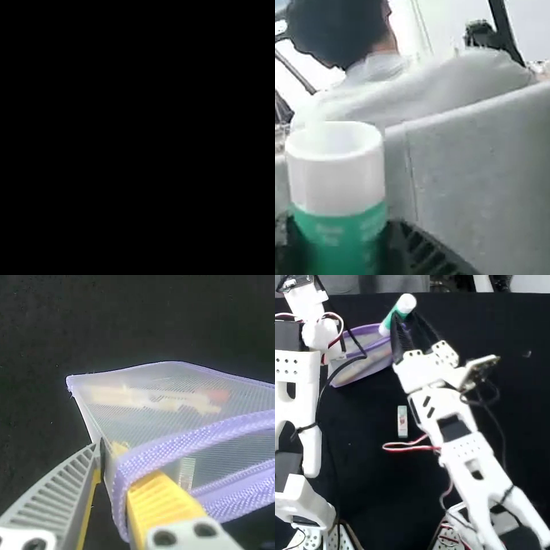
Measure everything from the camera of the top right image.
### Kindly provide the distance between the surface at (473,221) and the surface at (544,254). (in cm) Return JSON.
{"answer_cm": 7.5}

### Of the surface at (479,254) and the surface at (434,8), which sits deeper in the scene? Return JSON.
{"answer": "surface at (434,8)"}

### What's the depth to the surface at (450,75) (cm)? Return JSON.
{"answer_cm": 71.7}

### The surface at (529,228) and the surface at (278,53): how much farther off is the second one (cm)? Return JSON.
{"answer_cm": 196.0}

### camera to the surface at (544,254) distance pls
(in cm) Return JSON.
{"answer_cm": 56.5}

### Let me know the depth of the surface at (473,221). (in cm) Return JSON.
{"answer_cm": 56.5}

